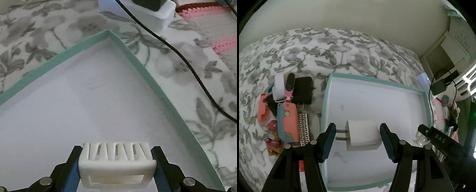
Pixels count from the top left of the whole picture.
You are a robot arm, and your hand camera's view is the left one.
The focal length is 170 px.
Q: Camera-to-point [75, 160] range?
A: Around 0.097 m.
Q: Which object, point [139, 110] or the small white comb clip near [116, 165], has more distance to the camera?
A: It's point [139, 110].
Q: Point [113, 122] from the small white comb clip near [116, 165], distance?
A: Estimated: 0.076 m.
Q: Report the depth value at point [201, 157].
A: Somewhere near 0.138 m.
